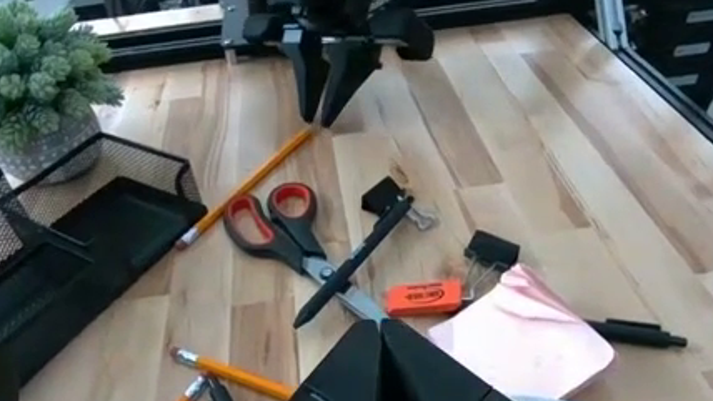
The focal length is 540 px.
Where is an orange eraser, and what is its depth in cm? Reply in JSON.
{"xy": [422, 298], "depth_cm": 34.4}
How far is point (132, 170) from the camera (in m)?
0.45
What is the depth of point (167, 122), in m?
0.55
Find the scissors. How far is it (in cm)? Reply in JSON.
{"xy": [289, 243], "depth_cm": 39.7}
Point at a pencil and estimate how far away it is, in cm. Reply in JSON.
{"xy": [304, 135], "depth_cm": 50.1}
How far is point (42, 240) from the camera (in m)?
0.37
